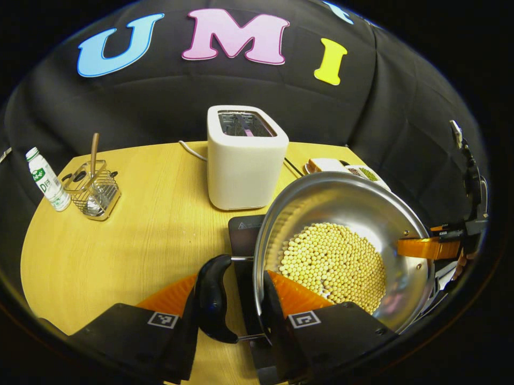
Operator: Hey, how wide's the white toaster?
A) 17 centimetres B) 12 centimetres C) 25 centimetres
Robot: B
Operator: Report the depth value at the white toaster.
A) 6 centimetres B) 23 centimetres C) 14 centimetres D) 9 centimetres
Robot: B
